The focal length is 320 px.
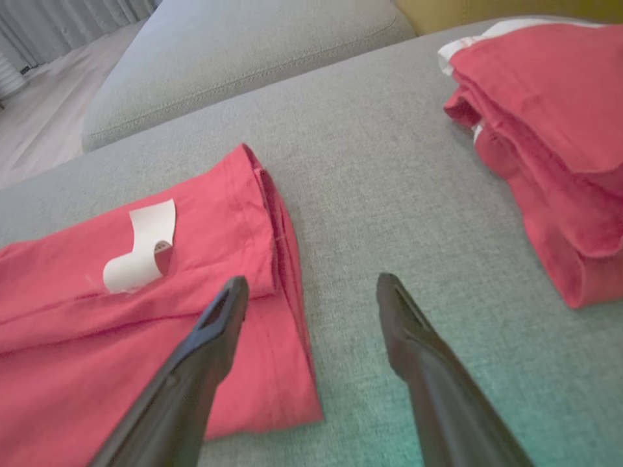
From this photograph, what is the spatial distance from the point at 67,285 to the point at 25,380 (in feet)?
0.170

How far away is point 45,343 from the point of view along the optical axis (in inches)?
6.07

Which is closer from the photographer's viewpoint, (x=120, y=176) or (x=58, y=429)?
(x=58, y=429)

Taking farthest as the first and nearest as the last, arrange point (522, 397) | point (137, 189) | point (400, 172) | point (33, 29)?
1. point (33, 29)
2. point (137, 189)
3. point (400, 172)
4. point (522, 397)

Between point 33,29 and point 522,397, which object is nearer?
point 522,397

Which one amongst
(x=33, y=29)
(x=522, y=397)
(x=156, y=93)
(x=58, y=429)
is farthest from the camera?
(x=33, y=29)

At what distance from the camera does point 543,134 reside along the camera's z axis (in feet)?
0.383

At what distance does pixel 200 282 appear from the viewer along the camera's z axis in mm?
150

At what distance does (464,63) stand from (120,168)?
259 mm

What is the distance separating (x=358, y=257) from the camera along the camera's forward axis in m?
0.148

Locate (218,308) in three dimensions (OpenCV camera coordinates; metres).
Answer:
(-0.028, 0.022, 0.093)

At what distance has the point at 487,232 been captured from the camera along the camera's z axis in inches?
5.56

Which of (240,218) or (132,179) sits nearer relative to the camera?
(240,218)

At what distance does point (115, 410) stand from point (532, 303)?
0.172 m

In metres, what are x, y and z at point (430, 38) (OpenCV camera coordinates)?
(0.113, -0.185, 0.318)

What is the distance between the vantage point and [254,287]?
13.7 cm

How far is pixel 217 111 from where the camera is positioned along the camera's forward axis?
0.311 meters

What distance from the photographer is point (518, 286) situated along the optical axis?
0.123 meters

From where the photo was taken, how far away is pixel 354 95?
251mm

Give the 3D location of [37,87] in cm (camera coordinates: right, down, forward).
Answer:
(-205.2, -109.9, 238.5)

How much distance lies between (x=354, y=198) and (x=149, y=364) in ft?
0.417

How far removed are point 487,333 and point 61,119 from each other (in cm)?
218.6

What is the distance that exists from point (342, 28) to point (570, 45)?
391mm
